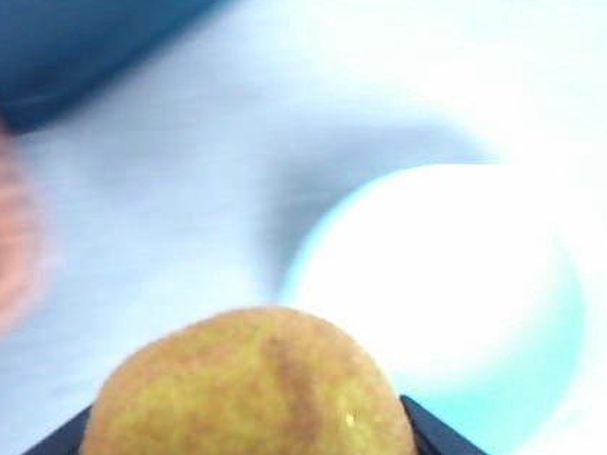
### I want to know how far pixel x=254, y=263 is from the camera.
292 mm.

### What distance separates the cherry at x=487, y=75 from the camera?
I can't spot any cherry.

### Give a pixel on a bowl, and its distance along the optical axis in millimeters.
x=440, y=294, 305 mm

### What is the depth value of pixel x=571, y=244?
316 mm.

